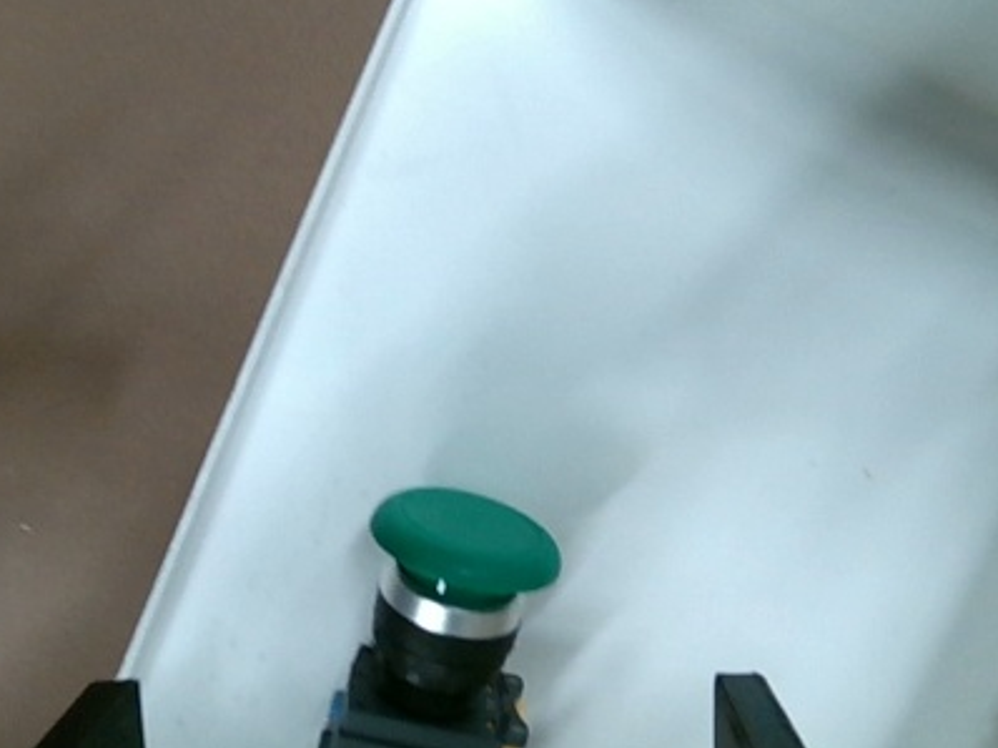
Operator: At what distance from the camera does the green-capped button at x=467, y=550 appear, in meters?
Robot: I'd estimate 0.199 m.
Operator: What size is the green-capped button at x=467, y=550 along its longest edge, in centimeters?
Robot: It comes to about 4.1 cm.
